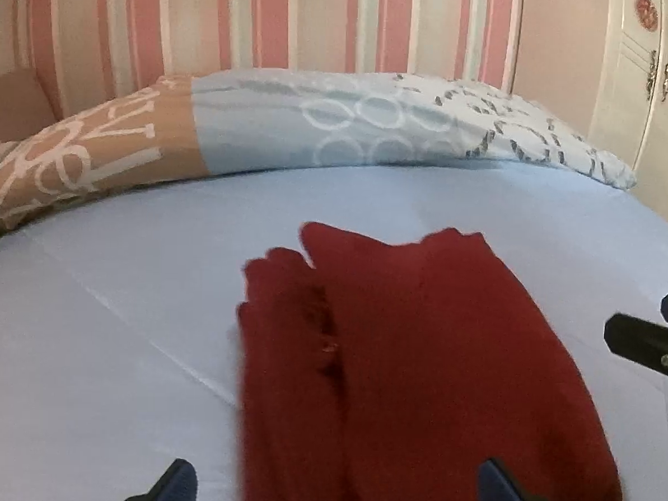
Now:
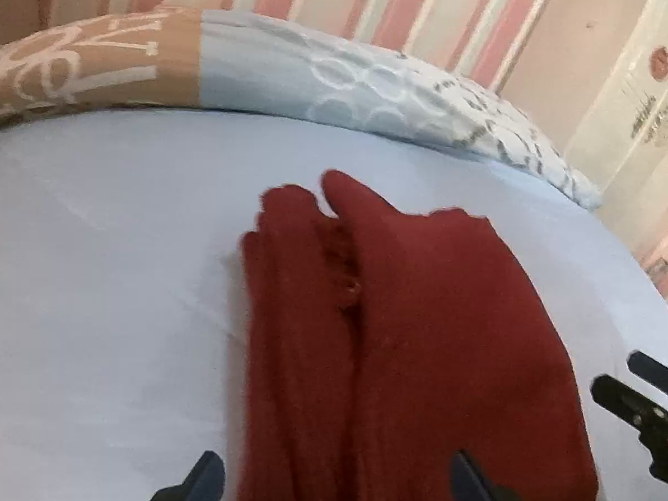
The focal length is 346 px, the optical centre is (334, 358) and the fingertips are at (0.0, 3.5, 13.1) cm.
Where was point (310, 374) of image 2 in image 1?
[293, 435]
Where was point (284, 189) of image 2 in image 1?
[265, 256]
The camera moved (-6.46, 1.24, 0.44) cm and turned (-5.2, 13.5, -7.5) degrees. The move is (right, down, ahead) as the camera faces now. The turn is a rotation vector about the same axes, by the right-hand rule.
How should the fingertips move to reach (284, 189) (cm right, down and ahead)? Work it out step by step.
Same point in image 1: (265, 256)
Lens distortion: large, but it mostly cancels out here
Corrected for the turn = (265, 256) rotated by (5.2, -13.5, 7.5) degrees = (189, 197)
Disparity in x = 189 − 284 = -95 px
Pixels from centre = 189 − 334 = -145 px
Depth = (focal length × move right − pixels from centre × move ahead) / disparity = (346 × (-6.46) − (-145) × 0.44) / (-95) = (-2235.16 − (-63.8)) / (-95) = -2171.36 / (-95) = 22.9 cm
Right of the camera ≈ -3.7 cm
Down from the camera ≈ -12.3 cm
From the fingertips = (right, down, depth) − fingertips = (-3.7, -12.3, 22.9) − (0.0, 3.5, 13.1) = (-3.7, -15.8, 9.8) cm
Between the fingers? no
